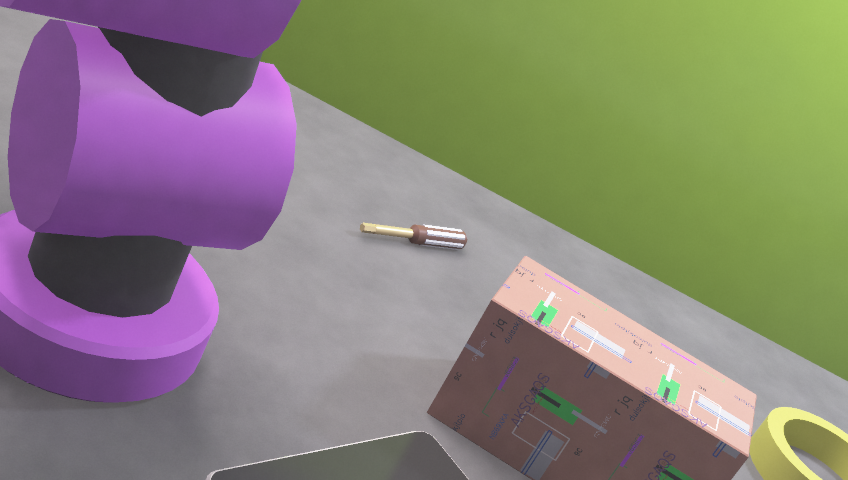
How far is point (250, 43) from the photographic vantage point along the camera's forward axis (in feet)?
1.48

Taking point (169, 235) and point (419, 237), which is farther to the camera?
point (419, 237)

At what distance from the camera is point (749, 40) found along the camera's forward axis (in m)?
1.06

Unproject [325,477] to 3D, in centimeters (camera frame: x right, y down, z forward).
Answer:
(-4.8, 11.6, 52.9)

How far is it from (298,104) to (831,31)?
0.52 meters

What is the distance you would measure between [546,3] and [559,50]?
49 mm

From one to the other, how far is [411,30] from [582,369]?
62.2 cm

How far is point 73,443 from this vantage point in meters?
0.49

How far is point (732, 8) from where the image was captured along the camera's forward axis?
1.05 m

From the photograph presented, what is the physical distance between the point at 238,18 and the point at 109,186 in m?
0.09

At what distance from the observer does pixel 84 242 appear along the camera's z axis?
1.629 ft

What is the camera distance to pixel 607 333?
61.3cm

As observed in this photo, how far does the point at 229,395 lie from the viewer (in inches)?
22.14

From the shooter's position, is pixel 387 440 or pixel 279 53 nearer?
pixel 387 440

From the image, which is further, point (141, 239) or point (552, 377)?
point (552, 377)

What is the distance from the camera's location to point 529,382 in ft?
1.96

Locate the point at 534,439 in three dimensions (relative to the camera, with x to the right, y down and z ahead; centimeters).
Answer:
(6.2, 11.1, 60.6)
